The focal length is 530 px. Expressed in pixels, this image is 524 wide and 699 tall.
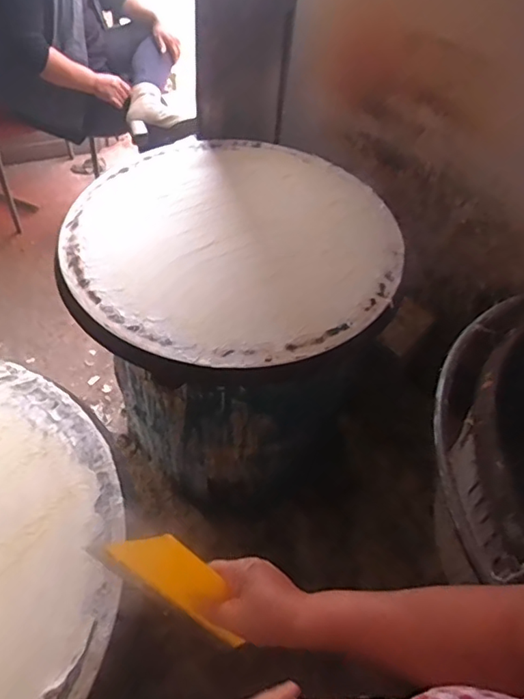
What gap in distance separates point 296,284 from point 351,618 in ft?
1.910

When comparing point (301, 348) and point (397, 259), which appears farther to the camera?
point (397, 259)

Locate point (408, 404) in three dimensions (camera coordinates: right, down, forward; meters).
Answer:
(0.413, 0.151, 1.537)

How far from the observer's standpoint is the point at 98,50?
5.628ft

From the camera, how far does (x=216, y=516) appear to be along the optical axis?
132.8cm

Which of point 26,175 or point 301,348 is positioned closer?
point 301,348

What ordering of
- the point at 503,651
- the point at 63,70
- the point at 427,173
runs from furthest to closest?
the point at 63,70 → the point at 427,173 → the point at 503,651

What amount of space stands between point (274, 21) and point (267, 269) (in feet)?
2.448

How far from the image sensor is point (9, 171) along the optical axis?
2233 mm

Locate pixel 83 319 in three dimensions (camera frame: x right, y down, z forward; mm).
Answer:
(-291, -50, 854)

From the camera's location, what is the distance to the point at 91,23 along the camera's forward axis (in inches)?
66.22

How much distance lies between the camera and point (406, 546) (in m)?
1.391

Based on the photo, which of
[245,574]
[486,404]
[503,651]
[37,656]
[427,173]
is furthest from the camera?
[427,173]

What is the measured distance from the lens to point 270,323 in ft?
2.858

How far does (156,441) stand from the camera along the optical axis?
119.8 cm

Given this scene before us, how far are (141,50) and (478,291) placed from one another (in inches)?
52.95

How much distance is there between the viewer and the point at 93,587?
0.620m

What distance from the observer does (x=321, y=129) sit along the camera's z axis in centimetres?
140.8

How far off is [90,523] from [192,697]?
0.751 m

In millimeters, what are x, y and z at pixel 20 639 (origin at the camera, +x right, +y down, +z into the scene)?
(-257, 306, 580)

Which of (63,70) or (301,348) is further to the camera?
(63,70)

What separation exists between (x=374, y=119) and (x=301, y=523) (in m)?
1.027

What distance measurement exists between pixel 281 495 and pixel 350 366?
1.332 feet
